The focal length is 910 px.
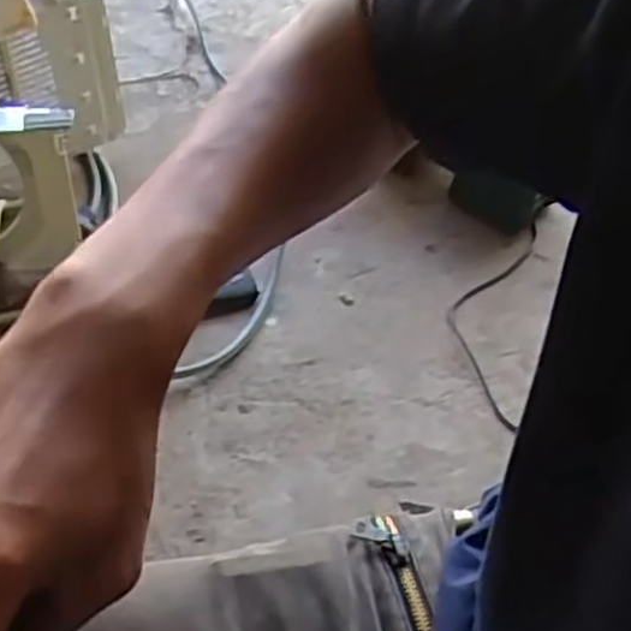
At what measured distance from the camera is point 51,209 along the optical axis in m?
1.39

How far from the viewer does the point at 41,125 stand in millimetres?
1192

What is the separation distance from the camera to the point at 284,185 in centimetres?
40.1

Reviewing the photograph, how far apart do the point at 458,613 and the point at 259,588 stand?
0.362ft

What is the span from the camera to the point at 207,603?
0.50 m

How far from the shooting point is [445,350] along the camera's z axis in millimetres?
1431

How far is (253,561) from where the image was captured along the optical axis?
52.5 centimetres

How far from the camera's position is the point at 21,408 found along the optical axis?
30.5 cm

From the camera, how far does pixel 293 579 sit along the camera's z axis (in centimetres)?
51.8

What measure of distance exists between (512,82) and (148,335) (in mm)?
171

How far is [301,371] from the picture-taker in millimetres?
1363

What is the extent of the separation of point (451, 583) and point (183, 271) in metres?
0.26

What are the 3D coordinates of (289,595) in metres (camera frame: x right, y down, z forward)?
(-0.016, 0.159, 0.511)

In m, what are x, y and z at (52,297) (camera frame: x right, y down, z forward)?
(-0.098, -0.006, 0.332)

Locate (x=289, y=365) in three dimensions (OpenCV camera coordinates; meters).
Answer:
(-0.042, 0.077, 1.367)
